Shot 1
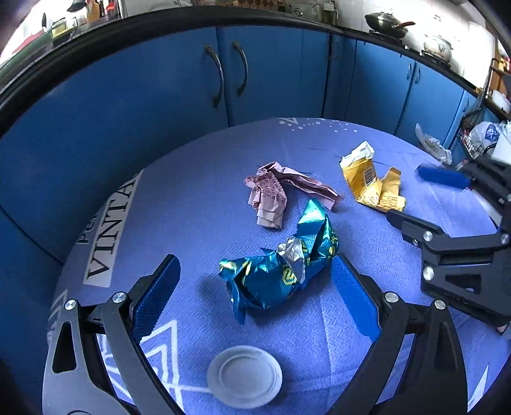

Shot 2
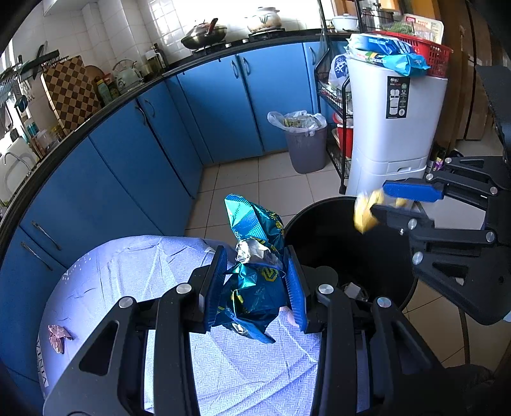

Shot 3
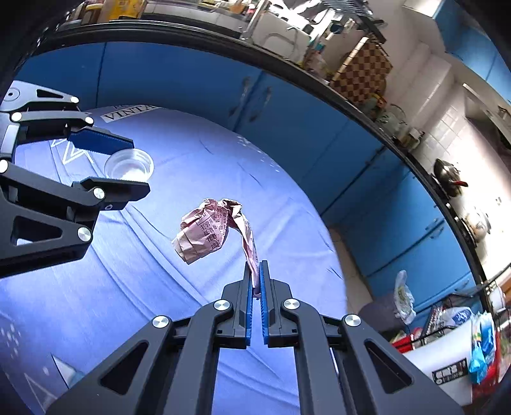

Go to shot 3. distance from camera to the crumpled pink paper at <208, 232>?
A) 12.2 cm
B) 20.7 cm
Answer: A
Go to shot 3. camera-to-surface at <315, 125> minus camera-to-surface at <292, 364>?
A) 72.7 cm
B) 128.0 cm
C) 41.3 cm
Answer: C
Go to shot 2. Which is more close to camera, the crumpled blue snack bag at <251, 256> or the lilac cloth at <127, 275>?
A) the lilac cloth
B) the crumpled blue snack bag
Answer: B
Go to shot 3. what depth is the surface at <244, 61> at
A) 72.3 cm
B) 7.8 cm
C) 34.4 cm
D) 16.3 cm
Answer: C
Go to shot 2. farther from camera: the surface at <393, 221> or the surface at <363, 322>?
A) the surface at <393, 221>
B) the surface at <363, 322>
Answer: A
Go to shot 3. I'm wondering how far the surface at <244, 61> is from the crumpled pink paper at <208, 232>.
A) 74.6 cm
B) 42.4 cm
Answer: B
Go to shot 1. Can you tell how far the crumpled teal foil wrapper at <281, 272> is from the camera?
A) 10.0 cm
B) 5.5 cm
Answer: A
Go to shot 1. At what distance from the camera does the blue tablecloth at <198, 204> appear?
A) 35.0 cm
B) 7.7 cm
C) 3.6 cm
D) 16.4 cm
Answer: D
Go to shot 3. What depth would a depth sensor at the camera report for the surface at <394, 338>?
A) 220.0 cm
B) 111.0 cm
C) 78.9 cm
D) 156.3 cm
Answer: C
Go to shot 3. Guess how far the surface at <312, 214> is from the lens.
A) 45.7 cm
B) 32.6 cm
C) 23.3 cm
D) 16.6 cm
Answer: B
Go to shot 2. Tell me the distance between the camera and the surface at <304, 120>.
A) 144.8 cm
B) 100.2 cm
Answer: B
